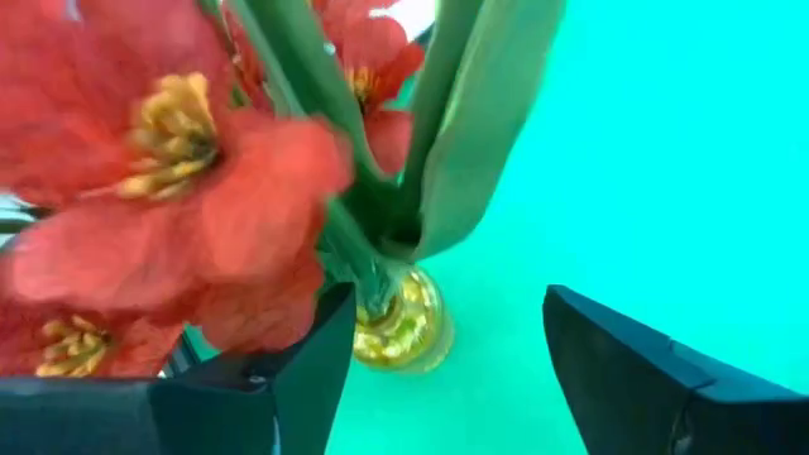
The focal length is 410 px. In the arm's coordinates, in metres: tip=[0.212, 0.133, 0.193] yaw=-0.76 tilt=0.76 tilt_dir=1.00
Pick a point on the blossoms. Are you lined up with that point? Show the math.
Blossoms: pixel (166, 164)
Going straight down, the gripper lands at: (474, 365)
Gap right in the picture ≈ -0.038 m
Gap up in the picture ≈ 0.009 m
Picture right, in the arm's axes = (cos(yaw), sin(yaw)) = (cos(-0.76), sin(-0.76)) = (0.725, -0.689)
Picture up, in the arm's axes = (-sin(yaw), cos(yaw)) = (0.689, 0.725)
Move = gap right * picture right + gap up * picture up = -0.038 * (0.725, -0.689) + 0.009 * (0.689, 0.725) = (-0.021, 0.033) m
New position = tip + move = (0.212, 0.133) + (-0.021, 0.033) = (0.191, 0.166) m
Distance to move = sqrt((-0.021)^2 + 0.033^2) = 0.039 m
Lined up (within 0.02 m)? 0.039 >= 0.02, so no
